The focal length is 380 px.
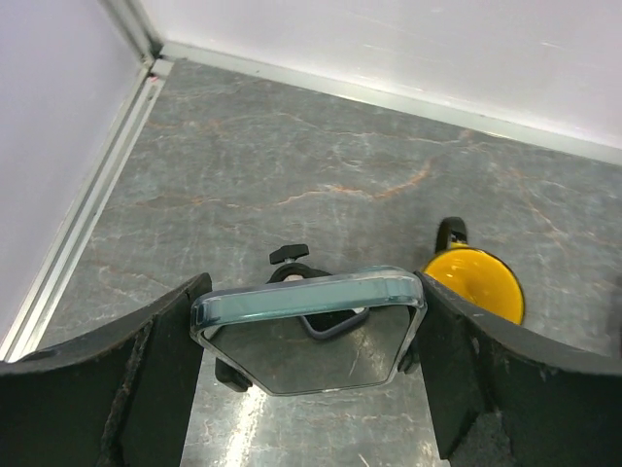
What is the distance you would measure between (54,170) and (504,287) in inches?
19.57

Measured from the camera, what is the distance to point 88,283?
410mm

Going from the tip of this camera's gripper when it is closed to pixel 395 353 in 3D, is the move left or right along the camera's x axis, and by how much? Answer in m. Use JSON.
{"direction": "right", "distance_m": 0.035}

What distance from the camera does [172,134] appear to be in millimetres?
458

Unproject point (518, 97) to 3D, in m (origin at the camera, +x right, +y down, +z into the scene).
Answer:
(0.226, -0.154, 0.423)

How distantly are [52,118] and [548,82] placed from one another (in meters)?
0.537

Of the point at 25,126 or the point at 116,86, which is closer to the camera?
the point at 25,126

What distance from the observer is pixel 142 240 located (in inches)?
16.57

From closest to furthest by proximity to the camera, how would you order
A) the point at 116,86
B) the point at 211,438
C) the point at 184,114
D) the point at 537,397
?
the point at 537,397 < the point at 211,438 < the point at 184,114 < the point at 116,86

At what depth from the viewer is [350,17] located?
393 millimetres

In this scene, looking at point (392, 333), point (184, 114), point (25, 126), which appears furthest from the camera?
point (184, 114)

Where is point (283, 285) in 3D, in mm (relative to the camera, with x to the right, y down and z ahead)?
(-10, 15, 115)

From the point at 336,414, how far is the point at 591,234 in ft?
1.076

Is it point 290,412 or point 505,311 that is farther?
point 290,412

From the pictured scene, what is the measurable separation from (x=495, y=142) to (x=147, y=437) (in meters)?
0.456

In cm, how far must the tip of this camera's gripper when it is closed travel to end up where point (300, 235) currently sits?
26.8

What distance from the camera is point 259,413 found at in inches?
14.46

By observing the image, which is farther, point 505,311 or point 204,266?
point 204,266

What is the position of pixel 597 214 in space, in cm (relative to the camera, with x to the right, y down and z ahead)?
(30.6, -2.2, 41.1)

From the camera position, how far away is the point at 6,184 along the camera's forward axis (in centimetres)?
39.0

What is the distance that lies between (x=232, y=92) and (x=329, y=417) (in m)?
0.385

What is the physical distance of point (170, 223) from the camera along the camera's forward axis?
1.396 feet

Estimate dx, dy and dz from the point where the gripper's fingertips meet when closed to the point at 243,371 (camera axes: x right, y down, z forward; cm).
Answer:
(-2.9, 3.9, 1.2)

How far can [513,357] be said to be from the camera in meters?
0.071

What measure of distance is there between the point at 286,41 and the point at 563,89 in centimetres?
31.1

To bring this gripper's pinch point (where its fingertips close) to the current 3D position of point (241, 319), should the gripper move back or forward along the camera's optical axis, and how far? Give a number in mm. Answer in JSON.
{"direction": "back", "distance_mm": 37}

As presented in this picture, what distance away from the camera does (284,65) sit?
0.482 m
